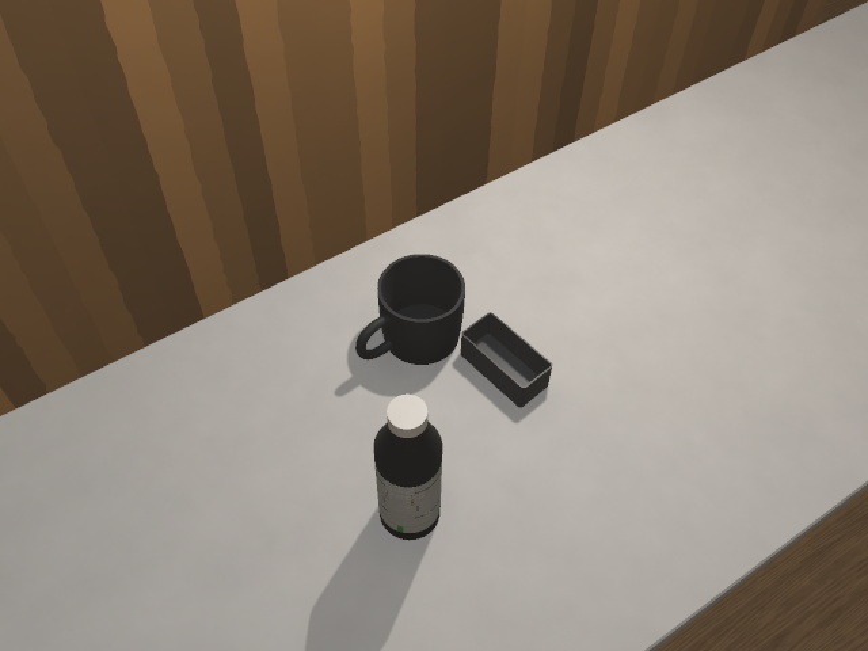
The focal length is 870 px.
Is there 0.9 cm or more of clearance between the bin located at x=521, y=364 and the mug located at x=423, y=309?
No
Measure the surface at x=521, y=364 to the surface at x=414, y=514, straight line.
Approximately 21.8 cm
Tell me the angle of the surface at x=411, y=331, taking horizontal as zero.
Approximately 89 deg
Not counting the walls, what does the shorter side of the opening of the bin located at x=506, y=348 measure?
Approximately 3.8 cm
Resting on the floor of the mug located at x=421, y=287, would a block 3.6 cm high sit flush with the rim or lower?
Yes
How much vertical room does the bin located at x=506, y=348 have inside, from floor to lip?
Approximately 3.3 cm
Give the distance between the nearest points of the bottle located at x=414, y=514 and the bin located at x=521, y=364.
Approximately 12.3 cm
